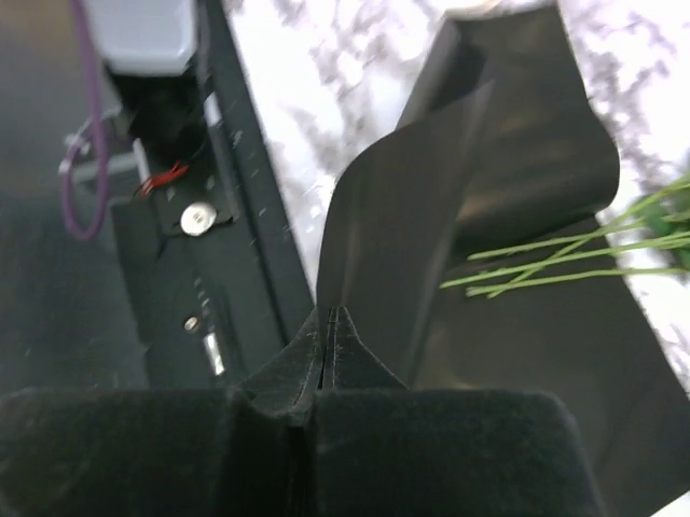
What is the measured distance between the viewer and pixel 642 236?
45.3 centimetres

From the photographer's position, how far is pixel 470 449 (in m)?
0.031

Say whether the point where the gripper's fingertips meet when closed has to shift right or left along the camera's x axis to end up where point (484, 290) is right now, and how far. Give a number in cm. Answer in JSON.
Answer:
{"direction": "right", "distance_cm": 13.9}

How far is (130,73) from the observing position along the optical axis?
28.7 centimetres

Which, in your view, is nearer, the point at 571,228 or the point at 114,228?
the point at 114,228

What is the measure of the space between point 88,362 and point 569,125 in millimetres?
479

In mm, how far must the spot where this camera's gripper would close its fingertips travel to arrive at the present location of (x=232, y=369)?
263

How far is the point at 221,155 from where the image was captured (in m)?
0.428

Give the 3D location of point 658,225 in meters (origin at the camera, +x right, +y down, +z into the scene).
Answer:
(0.322, -0.036, 0.434)

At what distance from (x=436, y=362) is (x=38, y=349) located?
354 millimetres

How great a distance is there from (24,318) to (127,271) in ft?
0.311

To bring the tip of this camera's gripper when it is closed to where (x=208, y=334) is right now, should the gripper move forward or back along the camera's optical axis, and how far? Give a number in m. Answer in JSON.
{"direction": "forward", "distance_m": 0.236}

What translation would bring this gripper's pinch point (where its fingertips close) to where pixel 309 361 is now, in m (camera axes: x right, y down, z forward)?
(-0.002, 0.003, -0.055)

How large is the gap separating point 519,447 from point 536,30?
450 millimetres

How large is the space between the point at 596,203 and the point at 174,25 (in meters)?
0.366

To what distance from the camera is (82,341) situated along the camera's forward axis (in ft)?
1.221

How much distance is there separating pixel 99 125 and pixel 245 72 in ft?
0.517

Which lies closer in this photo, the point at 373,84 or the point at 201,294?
the point at 201,294

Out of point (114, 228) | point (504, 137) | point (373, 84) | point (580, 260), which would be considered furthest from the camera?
point (373, 84)

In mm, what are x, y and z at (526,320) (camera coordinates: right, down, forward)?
(175, 58, 412)

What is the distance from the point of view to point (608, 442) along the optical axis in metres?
0.398

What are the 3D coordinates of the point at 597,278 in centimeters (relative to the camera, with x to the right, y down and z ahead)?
(25.7, 1.8, 43.2)

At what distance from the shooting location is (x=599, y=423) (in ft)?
1.315

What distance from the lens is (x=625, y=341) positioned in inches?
16.62

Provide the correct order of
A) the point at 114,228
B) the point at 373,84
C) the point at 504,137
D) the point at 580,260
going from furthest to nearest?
the point at 373,84
the point at 580,260
the point at 114,228
the point at 504,137

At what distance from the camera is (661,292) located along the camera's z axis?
44.0 cm
